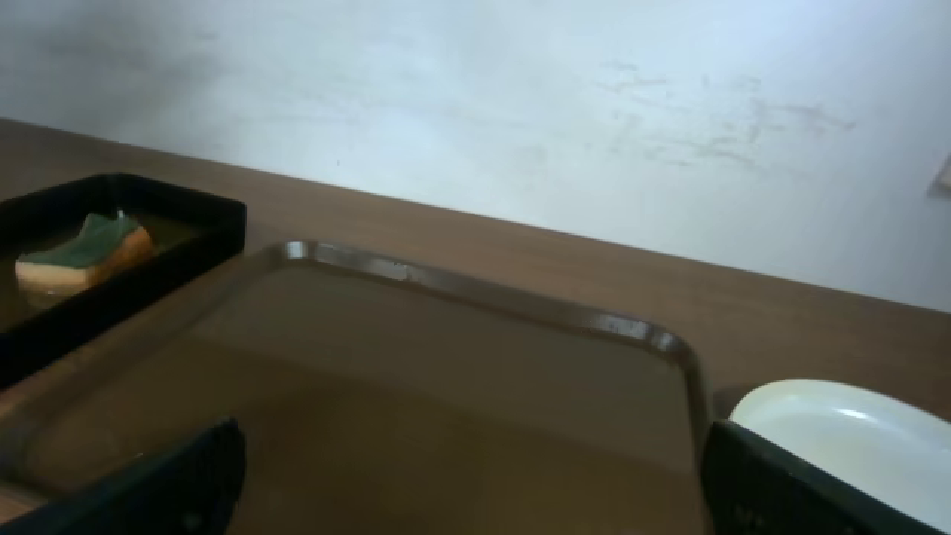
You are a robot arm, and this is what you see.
Operator: how far forward along the gripper's pointing direction is the sponge seen at x=64, y=269 relative to the finger tips
Robot: ~27.5 cm
Operator: Please say if the sponge seen at x=64, y=269 is on the left or right of the tool.
Robot: left
